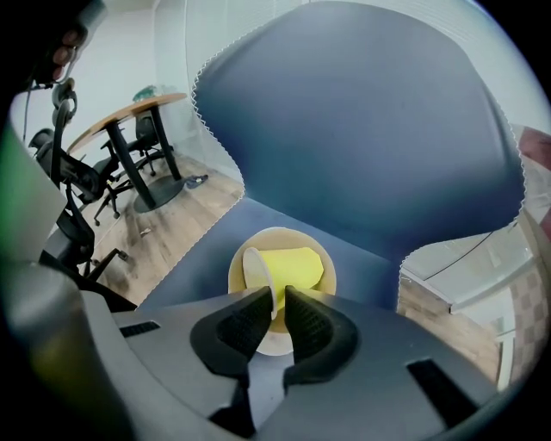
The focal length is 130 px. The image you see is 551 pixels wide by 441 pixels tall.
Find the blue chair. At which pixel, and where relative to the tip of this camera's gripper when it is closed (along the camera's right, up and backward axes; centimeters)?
(362, 129), offset (10.5, 16.1, -1.0)

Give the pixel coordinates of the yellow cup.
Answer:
(296, 265)

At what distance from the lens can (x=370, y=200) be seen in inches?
6.58

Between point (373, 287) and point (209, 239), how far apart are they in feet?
1.037

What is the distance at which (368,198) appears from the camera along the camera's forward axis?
16.7 centimetres

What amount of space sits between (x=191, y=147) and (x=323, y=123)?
1.844m

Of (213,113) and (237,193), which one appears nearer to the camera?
(213,113)

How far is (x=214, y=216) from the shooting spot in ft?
2.987

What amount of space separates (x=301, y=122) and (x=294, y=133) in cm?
1.8

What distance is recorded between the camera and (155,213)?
0.872 meters

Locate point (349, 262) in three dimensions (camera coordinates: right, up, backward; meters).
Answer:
(0.128, -0.070, -0.216)

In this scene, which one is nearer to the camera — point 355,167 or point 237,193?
point 355,167

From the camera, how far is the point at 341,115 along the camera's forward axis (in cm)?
11.8

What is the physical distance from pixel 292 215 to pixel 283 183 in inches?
2.78

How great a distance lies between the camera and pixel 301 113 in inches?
5.28

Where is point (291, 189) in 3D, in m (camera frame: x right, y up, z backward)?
(0.023, 0.060, -0.225)

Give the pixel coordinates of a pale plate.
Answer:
[238,256]

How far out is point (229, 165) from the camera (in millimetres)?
1097

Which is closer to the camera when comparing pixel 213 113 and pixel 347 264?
pixel 213 113

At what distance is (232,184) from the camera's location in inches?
46.03
